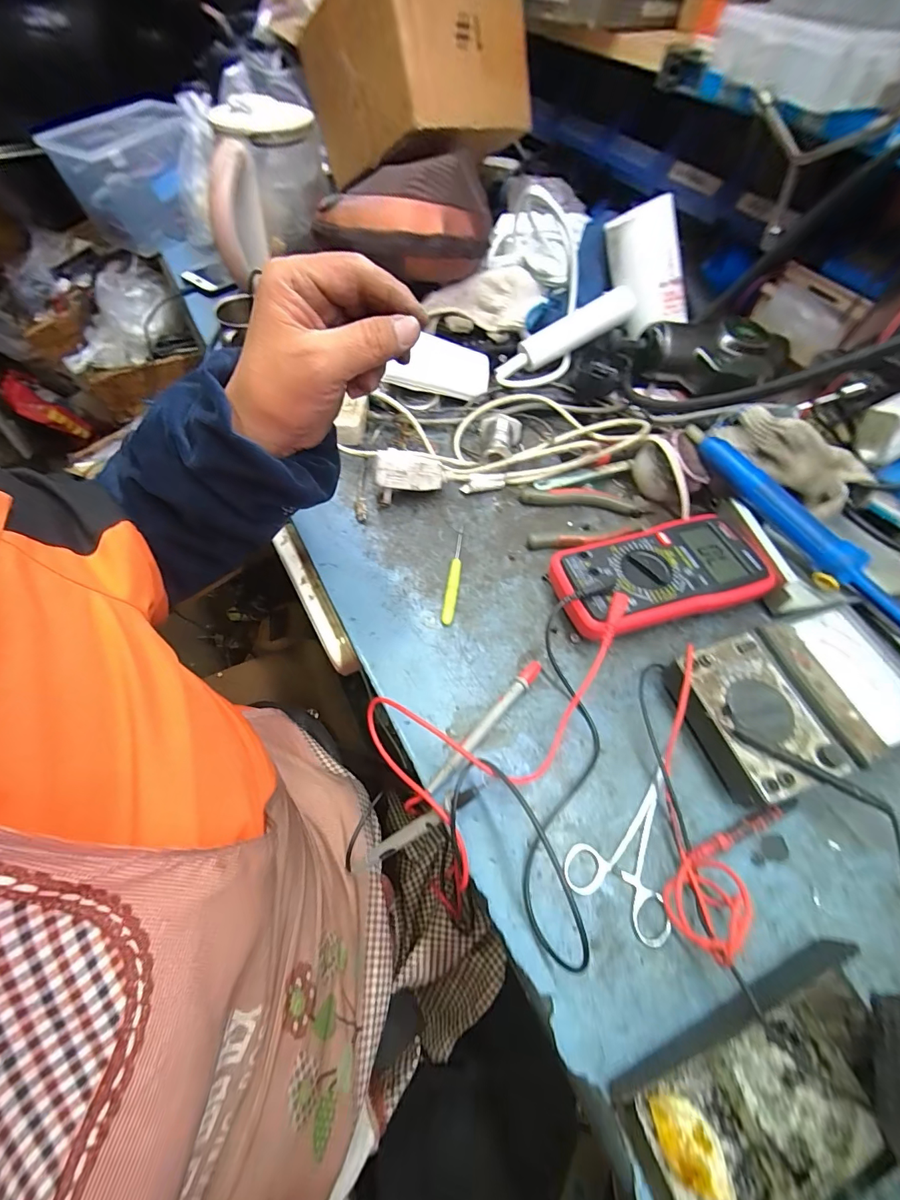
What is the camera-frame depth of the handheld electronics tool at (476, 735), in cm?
32.7
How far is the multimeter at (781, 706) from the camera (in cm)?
33.1
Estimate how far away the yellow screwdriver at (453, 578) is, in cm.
40.4
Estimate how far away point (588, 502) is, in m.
0.449
